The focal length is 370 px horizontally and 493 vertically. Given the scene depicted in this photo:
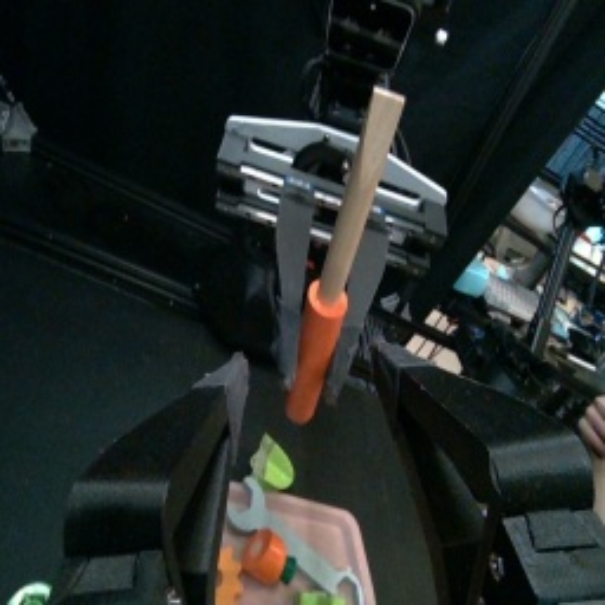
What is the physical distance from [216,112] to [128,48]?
0.439 feet

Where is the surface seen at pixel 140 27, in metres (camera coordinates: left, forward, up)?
(0.228, 0.512, 0.291)

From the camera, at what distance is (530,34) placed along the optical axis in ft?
1.742

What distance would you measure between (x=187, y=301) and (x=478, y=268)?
654 mm

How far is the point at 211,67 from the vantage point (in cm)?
53.7

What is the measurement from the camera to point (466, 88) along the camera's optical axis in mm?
563

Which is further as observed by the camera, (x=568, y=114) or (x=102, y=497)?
(x=568, y=114)

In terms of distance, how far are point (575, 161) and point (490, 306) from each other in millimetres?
322

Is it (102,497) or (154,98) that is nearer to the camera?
(102,497)

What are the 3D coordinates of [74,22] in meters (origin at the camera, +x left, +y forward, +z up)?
(0.317, 0.507, 0.294)

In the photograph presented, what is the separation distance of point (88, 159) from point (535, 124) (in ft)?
2.347

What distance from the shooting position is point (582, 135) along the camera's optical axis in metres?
0.841

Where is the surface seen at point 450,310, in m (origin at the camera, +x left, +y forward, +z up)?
(-0.347, 0.878, -0.010)

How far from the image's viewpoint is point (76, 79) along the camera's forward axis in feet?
1.764

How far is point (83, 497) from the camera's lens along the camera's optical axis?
0.229 feet

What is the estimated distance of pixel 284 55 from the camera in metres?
0.532

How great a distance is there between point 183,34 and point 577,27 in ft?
1.852

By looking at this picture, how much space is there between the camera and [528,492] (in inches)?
2.81

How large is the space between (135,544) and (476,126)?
25.90 inches

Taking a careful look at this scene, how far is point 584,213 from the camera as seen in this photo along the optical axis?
0.682 meters
